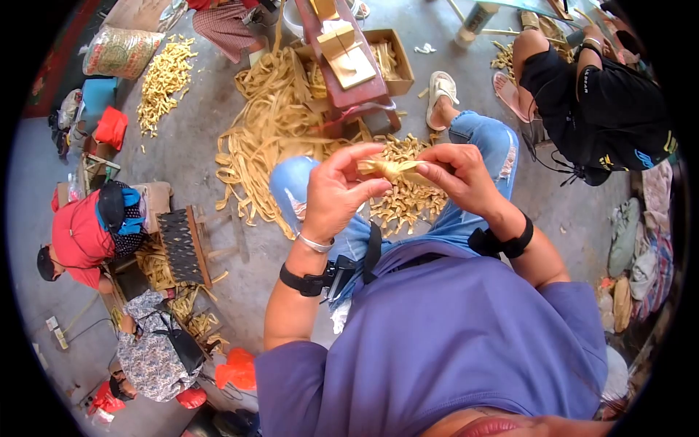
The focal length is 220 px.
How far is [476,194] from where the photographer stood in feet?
0.747

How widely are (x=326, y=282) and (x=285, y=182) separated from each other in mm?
187

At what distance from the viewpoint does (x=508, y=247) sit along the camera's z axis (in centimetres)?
25.6

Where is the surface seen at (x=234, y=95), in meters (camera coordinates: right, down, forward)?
(-0.552, -0.589, 0.886)

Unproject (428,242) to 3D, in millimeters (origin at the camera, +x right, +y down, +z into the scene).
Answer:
(160, 54, 417)

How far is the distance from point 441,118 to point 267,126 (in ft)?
2.181

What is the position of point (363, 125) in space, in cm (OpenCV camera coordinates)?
(6.5, -34.9, 83.0)

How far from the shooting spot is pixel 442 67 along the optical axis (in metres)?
0.749

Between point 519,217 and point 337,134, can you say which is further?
point 337,134

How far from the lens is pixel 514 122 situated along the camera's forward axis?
74.9 cm

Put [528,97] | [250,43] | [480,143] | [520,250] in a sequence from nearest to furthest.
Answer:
[520,250]
[480,143]
[528,97]
[250,43]

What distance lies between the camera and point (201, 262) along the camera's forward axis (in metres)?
0.697

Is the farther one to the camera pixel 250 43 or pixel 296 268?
pixel 250 43

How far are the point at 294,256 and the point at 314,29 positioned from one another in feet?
1.658

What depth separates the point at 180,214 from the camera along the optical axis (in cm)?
70.2

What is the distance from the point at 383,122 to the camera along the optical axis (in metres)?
0.808

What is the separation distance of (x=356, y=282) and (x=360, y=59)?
46.1cm

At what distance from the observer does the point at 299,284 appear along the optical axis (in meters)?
0.291

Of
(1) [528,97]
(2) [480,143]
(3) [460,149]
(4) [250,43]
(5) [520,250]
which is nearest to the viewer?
(3) [460,149]

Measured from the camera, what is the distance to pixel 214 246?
1060mm

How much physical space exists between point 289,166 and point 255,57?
798mm

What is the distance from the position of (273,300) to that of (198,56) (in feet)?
4.808

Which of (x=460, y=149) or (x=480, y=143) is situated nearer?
(x=460, y=149)
